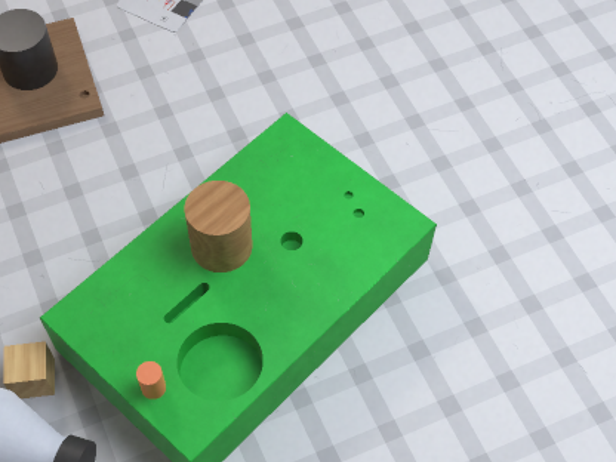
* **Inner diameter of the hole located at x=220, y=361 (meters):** 0.048
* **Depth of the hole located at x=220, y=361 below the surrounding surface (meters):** 0.017
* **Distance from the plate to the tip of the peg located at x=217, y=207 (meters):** 0.041
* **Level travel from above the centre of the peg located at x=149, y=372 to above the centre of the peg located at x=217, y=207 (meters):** 0.097
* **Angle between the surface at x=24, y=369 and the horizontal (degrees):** 0
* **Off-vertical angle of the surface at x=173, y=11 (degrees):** 90
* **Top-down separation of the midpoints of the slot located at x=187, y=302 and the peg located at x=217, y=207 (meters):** 0.042
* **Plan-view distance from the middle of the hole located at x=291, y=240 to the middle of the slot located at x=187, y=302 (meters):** 0.073
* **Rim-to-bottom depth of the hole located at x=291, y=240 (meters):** 0.010
